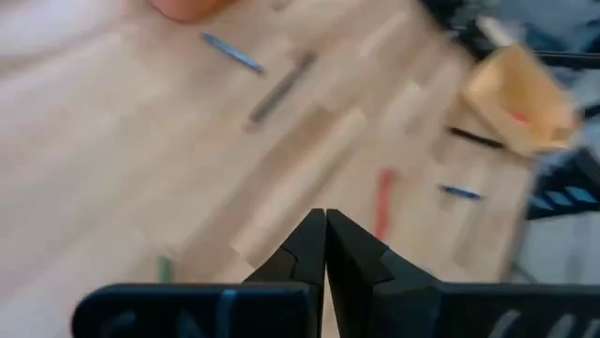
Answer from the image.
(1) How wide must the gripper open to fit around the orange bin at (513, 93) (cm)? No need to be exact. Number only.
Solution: 15
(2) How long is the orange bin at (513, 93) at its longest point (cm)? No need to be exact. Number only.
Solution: 21
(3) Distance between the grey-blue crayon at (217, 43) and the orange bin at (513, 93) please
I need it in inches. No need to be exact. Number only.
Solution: 23
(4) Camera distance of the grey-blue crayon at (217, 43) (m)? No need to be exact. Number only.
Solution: 0.39
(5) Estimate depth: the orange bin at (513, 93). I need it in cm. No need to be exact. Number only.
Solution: 61
